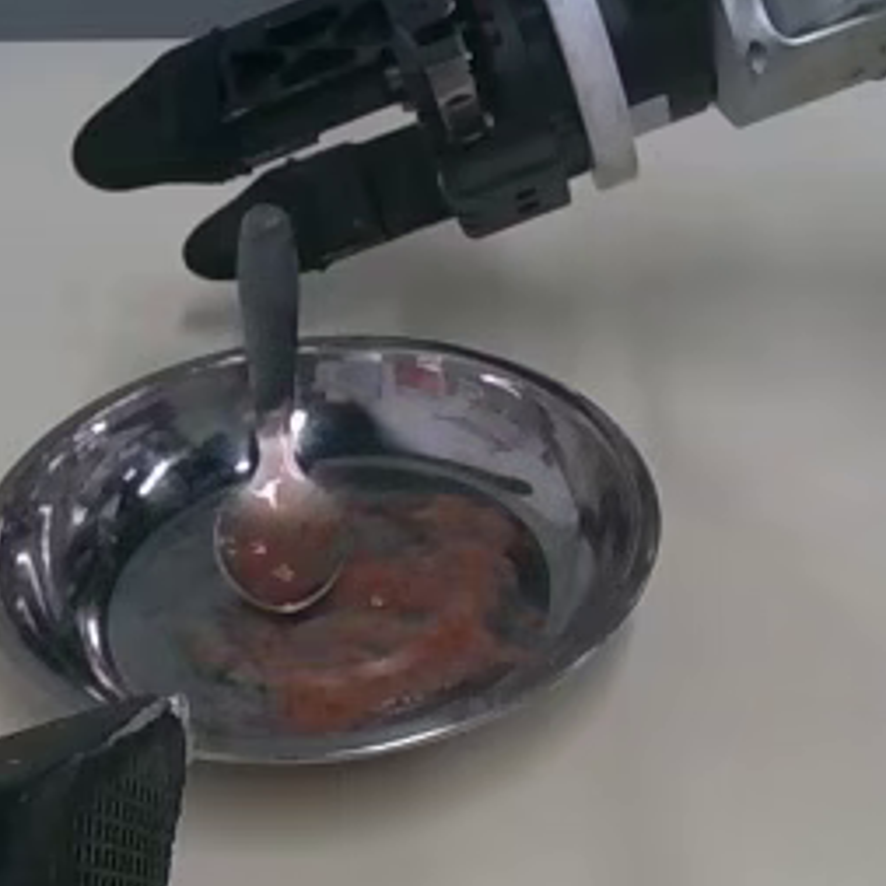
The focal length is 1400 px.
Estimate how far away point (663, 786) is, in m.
0.260
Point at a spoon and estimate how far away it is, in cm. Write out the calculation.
Location: (281, 537)
Opposite edges: (280, 211), (280, 614)
Size in the image = 614 - 211 = 403 px
Actual size ≈ 8.3 cm
Distance from the camera = focal length · actual size / size in the image = 1400 · 8.3 / 403 = 28.8 cm
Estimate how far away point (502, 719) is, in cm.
27.2
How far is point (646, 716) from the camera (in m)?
0.274
